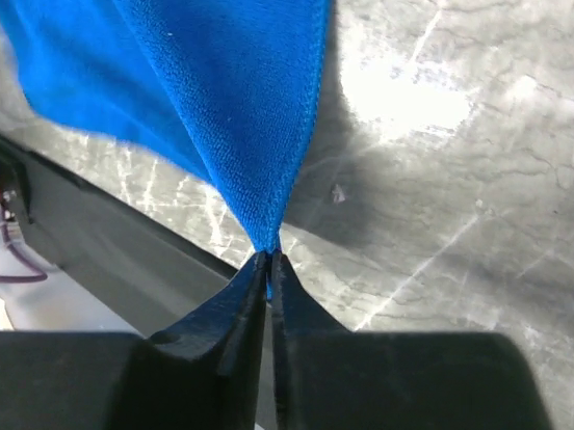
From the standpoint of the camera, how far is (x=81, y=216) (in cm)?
34.8

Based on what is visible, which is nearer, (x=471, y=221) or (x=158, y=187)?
(x=471, y=221)

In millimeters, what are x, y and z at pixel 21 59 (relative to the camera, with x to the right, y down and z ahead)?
(-195, -114, 294)

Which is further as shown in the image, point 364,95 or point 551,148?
point 364,95

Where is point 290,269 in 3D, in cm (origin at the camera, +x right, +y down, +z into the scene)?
(0.1, 1.7, 12.7)

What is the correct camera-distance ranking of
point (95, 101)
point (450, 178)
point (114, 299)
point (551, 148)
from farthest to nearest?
point (114, 299) → point (95, 101) → point (450, 178) → point (551, 148)

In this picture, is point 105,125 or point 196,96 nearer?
point 196,96

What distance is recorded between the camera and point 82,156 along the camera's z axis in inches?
12.24

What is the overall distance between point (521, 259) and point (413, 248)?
39 mm

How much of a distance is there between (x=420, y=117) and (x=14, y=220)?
48.3 cm

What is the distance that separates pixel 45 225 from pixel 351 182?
1.203 ft

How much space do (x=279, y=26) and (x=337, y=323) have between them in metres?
0.123

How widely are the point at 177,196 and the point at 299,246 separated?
0.305ft

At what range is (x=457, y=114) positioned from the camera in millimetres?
136

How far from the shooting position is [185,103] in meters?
0.172

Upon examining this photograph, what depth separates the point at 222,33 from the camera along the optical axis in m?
0.171

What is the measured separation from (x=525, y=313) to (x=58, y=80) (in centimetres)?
29.4

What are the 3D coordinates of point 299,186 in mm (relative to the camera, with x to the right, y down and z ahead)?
(6, -13, 189)

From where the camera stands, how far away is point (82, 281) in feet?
1.333

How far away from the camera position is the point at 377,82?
14.8cm

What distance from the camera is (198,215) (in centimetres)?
24.7

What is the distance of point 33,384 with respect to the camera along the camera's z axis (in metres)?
0.031

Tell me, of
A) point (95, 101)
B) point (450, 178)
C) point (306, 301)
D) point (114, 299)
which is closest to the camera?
point (306, 301)
